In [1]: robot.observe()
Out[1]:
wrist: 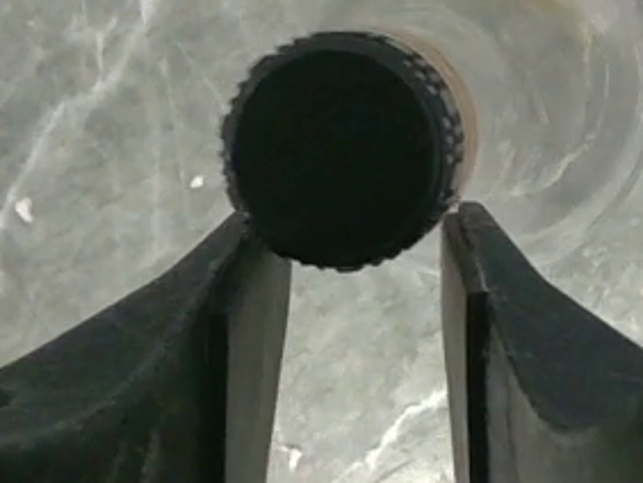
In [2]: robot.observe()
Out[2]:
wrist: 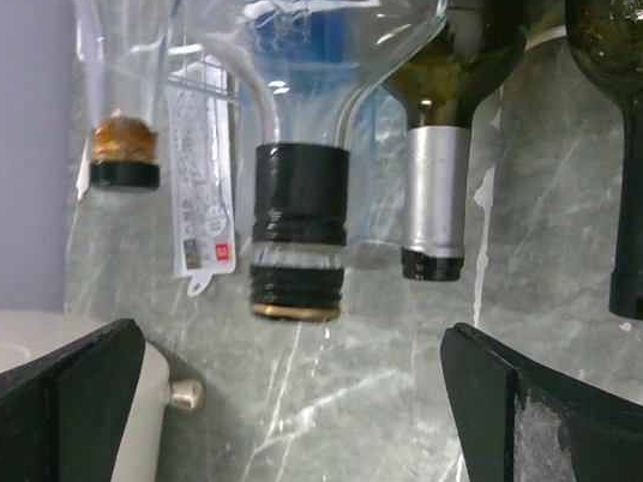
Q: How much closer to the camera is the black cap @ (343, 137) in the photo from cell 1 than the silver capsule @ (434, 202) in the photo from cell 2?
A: 112mm.
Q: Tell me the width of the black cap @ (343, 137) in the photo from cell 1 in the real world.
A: 29mm.
